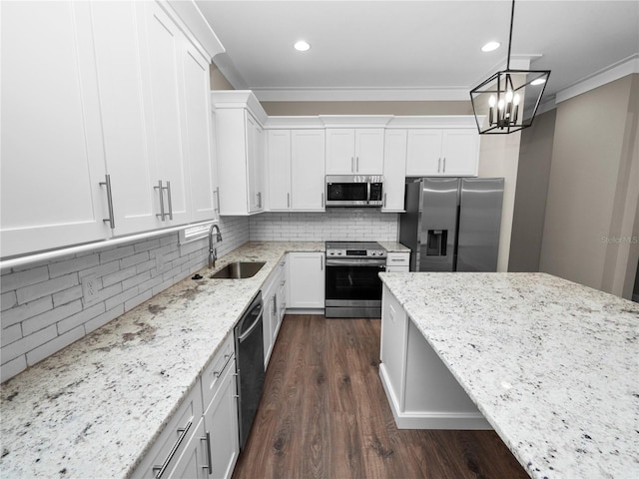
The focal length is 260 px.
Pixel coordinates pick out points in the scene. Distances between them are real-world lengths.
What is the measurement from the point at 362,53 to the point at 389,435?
3.33 metres

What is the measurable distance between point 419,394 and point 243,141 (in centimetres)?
265

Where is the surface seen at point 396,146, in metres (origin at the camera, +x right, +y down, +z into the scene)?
(1.01, -1.22, 3.44)

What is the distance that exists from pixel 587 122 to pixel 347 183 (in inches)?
122

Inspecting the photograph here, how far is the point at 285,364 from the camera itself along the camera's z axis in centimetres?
246

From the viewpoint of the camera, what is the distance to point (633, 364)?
95 centimetres

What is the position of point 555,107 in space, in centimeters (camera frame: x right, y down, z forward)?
(349, -195, 388)

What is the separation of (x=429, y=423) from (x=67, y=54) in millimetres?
2592

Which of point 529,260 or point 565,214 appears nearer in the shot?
point 565,214

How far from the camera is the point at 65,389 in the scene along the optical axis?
0.86 m

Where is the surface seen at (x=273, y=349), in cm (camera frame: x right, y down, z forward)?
(-48, 113, 269)

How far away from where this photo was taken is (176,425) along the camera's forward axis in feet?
2.78

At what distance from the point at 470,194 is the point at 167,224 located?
308 centimetres

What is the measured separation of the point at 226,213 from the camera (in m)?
2.68

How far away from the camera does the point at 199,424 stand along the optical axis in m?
1.01

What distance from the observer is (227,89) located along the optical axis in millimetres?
3008

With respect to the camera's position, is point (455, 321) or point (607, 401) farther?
point (455, 321)

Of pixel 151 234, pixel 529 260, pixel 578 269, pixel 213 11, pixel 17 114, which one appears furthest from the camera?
pixel 529 260

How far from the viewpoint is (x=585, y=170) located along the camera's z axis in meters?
3.37

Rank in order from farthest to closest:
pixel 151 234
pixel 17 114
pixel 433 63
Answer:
1. pixel 433 63
2. pixel 151 234
3. pixel 17 114

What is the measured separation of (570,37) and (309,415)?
400 centimetres

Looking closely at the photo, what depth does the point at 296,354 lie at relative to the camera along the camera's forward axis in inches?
103

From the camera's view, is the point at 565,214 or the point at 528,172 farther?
the point at 528,172
